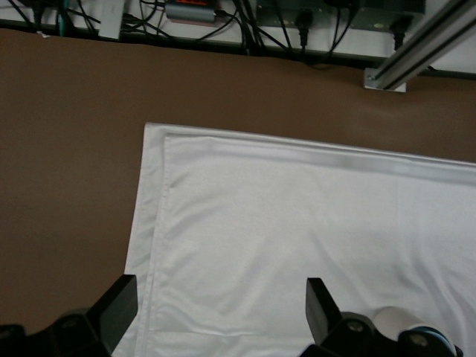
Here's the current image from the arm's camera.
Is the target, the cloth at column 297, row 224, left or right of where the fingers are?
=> Right
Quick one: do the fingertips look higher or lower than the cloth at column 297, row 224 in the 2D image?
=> Lower
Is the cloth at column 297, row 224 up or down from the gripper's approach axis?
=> Down
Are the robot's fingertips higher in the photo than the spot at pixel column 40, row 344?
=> Yes
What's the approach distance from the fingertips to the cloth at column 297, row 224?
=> 0.361 m
